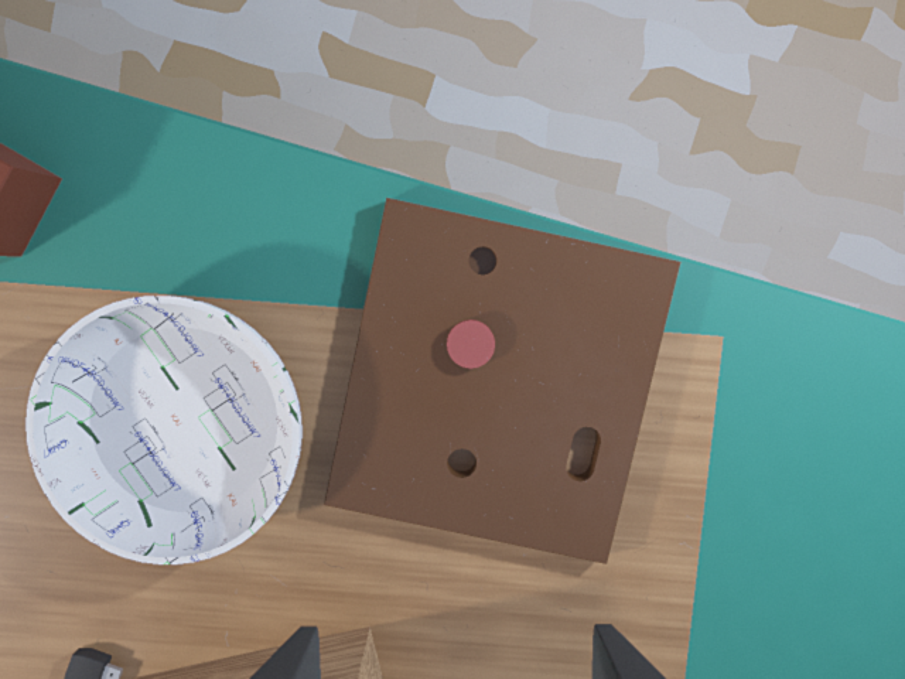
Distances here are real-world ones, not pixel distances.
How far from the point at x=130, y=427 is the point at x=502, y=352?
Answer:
7.9 inches.
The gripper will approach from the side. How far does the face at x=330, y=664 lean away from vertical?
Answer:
0 deg.
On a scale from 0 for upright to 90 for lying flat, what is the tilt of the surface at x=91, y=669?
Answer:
90 deg.
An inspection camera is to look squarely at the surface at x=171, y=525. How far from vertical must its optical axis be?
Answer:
45 deg.
